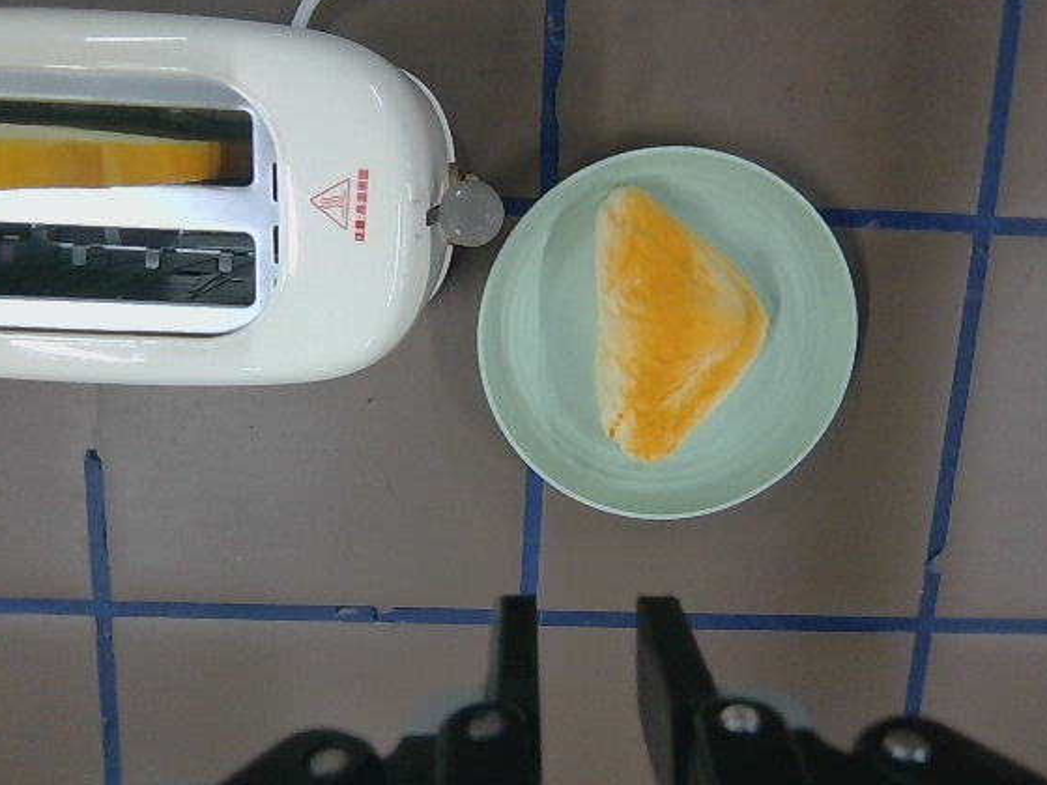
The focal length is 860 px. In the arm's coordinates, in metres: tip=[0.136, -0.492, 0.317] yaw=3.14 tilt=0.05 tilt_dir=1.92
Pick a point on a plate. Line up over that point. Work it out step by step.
Plate: pixel (537, 335)
Going straight down, the gripper lands at: (534, 362)
Gap right in the image ≈ 0.002 m
Gap up in the image ≈ 0.015 m
Image right, in the arm's axes = (cos(yaw), sin(yaw)) = (cos(3.14), sin(3.14)) = (-1.000, 0.002)
Image up, in the arm's axes = (-sin(yaw), cos(yaw)) = (-0.002, -1.000)
Move = gap right × image right + gap up × image up = 0.002 × (-1.000, 0.002) + 0.015 × (-0.002, -1.000) = (-0.002, -0.015) m
Goal = tip + move = (0.136, -0.492) + (-0.002, -0.015) = (0.134, -0.507) m
Length of the move = √((-0.002)² + (-0.015)²) = 0.015 m
Lined up already (within 0.02 m)? 0.015 < 0.02, so yes
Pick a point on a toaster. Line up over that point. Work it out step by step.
Toaster: pixel (167, 197)
Going straight down, the gripper lands at: (534, 362)
Gap right in the image ≈ -0.132 m
Gap up in the image ≈ 0.089 m
Image right, in the arm's axes = (cos(yaw), sin(yaw)) = (cos(3.14), sin(3.14)) = (-1.000, 0.002)
Image up, in the arm's axes = (-sin(yaw), cos(yaw)) = (-0.002, -1.000)
Move = gap right × image right + gap up × image up = -0.132 × (-1.000, 0.002) + 0.089 × (-0.002, -1.000) = (0.132, -0.089) m
Goal = tip + move = (0.136, -0.492) + (0.132, -0.089) = (0.268, -0.581) m
Length of the move = √(0.132² + (-0.089)²) = 0.159 m
Lined up already (within 0.02 m)? 0.159 ≥ 0.02, so no
